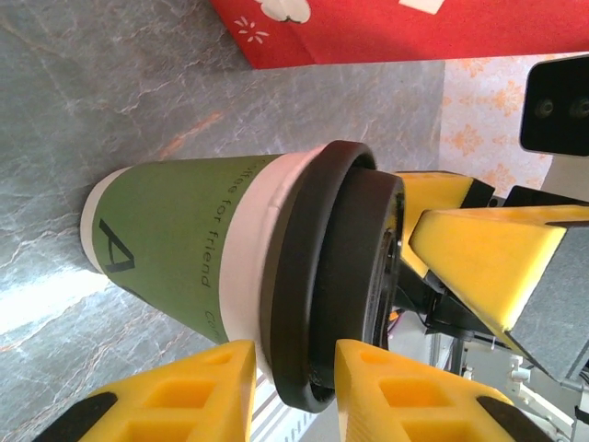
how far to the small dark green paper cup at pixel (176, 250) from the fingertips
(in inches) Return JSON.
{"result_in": 2.0}

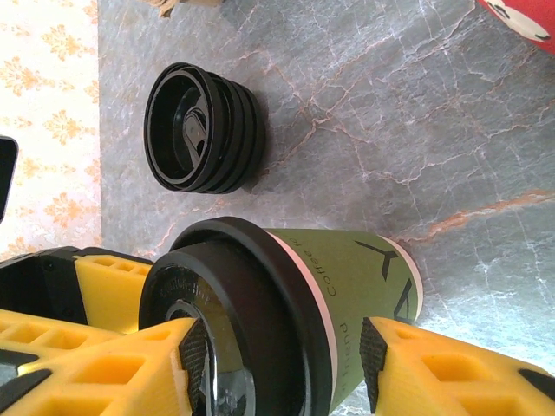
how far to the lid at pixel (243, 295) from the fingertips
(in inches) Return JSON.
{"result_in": 0.6}

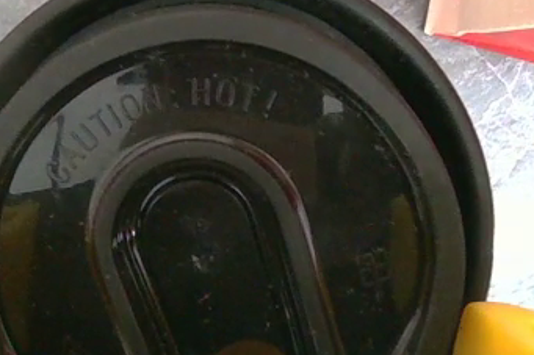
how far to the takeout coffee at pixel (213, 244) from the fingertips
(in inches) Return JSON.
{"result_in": 0.6}

